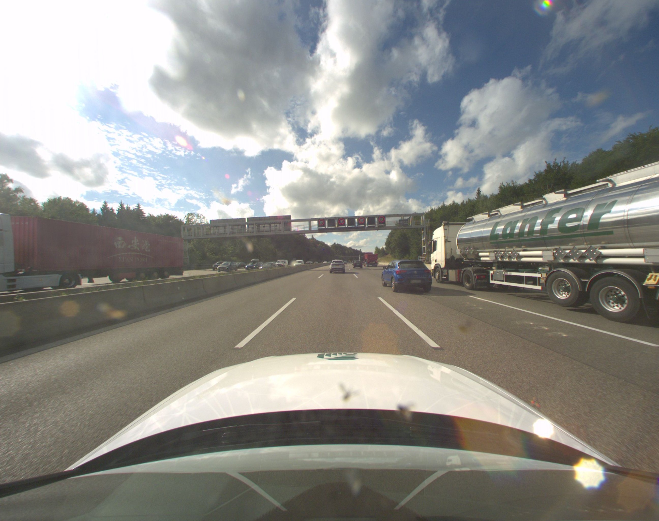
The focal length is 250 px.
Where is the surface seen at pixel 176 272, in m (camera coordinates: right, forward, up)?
(-16.54, 25.91, -1.35)

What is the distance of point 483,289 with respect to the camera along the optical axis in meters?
11.2

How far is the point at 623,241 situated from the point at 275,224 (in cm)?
4812

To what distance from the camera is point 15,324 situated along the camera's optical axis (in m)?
4.73

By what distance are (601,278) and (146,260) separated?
2658cm

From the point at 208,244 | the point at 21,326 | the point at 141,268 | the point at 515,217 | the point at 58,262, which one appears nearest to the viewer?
the point at 21,326

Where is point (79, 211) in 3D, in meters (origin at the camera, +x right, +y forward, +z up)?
(-53.79, 52.07, 9.90)

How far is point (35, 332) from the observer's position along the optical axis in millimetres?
4911

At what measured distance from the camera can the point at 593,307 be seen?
6320 millimetres

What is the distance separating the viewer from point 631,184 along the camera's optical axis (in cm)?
585

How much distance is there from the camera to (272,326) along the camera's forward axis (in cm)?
590

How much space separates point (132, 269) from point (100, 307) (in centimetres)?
1644

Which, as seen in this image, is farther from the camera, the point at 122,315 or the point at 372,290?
the point at 372,290

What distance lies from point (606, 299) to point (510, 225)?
4.18 m

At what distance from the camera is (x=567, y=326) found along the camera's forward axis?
5.43 metres

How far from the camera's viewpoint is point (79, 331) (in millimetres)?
5603

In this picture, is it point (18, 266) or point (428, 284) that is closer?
point (428, 284)

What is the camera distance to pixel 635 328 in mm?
5219

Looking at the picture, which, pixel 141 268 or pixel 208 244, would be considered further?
pixel 208 244

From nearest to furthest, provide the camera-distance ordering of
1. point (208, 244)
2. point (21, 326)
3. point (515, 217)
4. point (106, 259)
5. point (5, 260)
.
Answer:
point (21, 326)
point (515, 217)
point (5, 260)
point (106, 259)
point (208, 244)

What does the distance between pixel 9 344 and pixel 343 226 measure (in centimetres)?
4392

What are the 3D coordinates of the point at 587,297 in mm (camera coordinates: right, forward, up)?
(6751, 6562, -1013)

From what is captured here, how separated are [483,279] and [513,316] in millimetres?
5013
